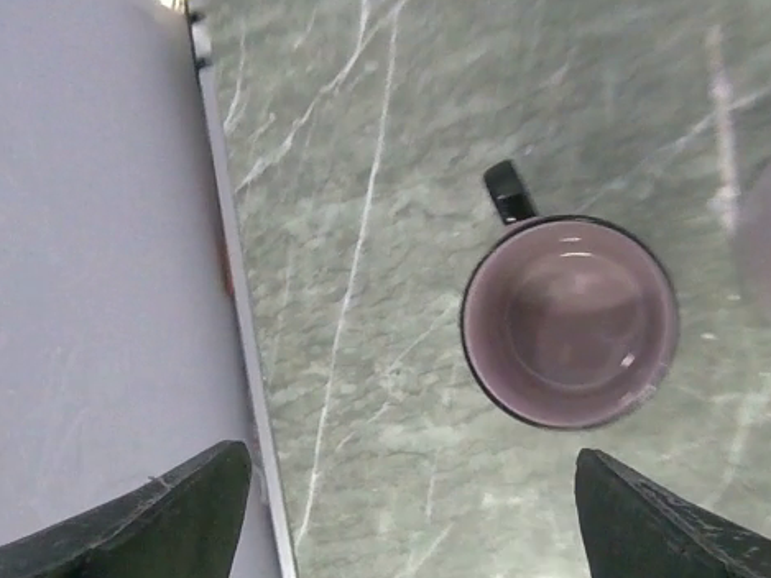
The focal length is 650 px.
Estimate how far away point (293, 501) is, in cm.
41.1
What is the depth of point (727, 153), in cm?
31.8
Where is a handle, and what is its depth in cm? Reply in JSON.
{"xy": [507, 191], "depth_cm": 27.7}
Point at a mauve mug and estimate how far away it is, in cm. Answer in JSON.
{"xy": [569, 306], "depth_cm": 34.8}
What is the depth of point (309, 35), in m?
0.378
